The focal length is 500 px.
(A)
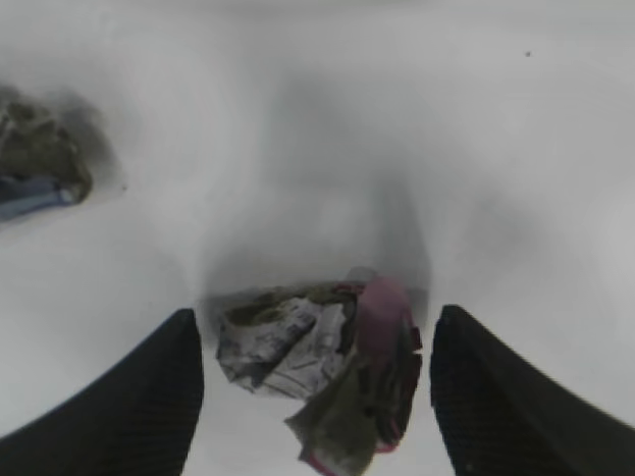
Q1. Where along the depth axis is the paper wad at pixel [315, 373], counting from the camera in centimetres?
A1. 12.3

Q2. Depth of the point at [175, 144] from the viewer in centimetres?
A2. 11.0

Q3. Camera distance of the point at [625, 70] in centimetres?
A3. 11.2

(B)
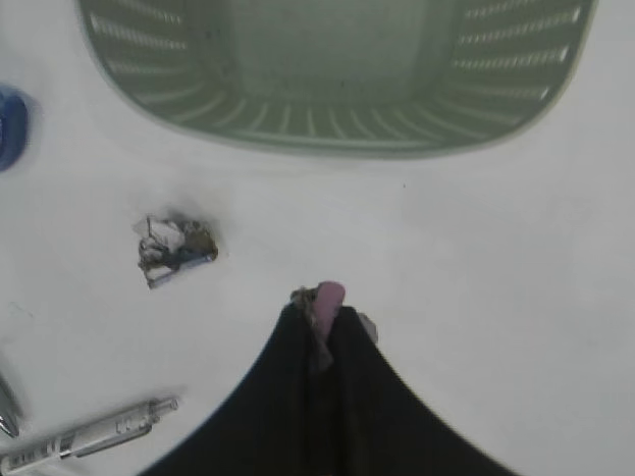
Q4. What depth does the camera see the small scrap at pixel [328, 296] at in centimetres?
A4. 11.8

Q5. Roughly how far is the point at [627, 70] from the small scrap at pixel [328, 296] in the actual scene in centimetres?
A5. 21.2

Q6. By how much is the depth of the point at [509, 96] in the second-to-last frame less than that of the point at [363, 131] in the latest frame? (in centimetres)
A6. 12.7

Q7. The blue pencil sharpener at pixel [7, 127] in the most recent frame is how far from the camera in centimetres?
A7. 21.9

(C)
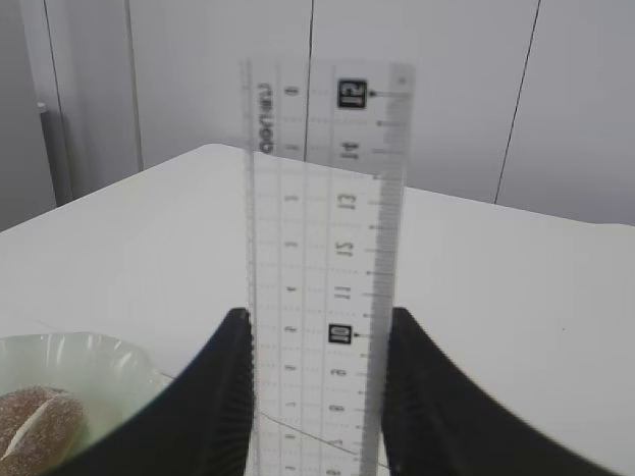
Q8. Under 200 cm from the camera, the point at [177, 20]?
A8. Yes

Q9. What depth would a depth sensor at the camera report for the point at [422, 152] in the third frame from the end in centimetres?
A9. 11.5

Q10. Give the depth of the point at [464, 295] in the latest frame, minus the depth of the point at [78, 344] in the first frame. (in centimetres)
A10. 48.5

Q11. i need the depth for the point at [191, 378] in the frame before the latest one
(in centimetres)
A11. 26.6

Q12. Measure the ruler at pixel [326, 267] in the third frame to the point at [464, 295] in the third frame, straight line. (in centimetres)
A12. 54.2

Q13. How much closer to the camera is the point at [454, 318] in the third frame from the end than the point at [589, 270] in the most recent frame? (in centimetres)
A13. 55.8

